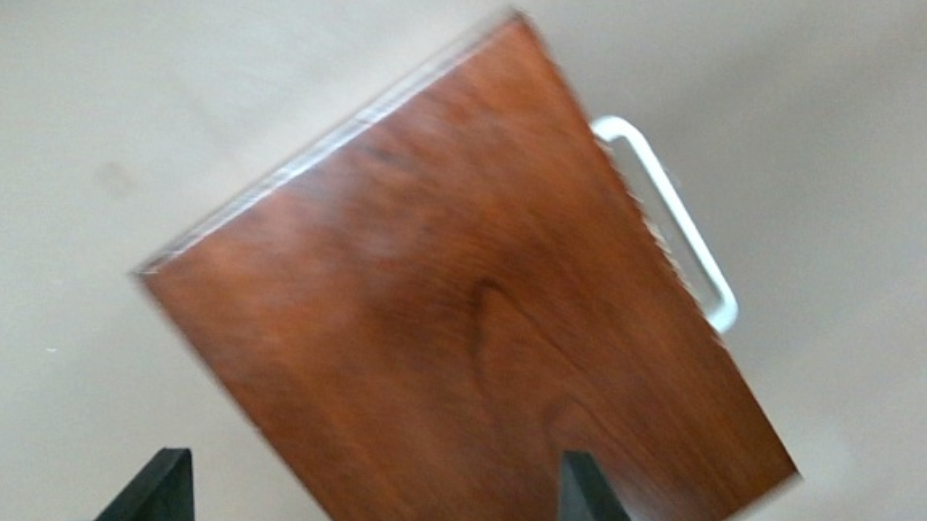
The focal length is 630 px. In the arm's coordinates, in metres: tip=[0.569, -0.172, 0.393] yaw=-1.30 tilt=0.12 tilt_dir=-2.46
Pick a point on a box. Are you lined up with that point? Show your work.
Box: at (493, 369)
Going straight down, the gripper lands at: (382, 276)
Offset right in the image ≈ 0.063 m
Offset up in the image ≈ -0.058 m
Image right, in the arm's axes = (cos(yaw), sin(yaw)) = (cos(-1.30), sin(-1.30)) = (0.267, -0.964)
Image up, in the arm's axes = (-sin(yaw), cos(yaw)) = (0.964, 0.267)
Move = offset right × image right + offset up × image up = 0.063 × (0.267, -0.964) + (-0.058) × (0.964, 0.267) = (-0.039, -0.076) m
Target = tip + move = (0.569, -0.172) + (-0.039, -0.076) = (0.530, -0.248) m
Distance to move = √((-0.039)² + (-0.076)²) = 0.085 m
Lined up (within 0.02 m)? 0.085 ≥ 0.02, so no
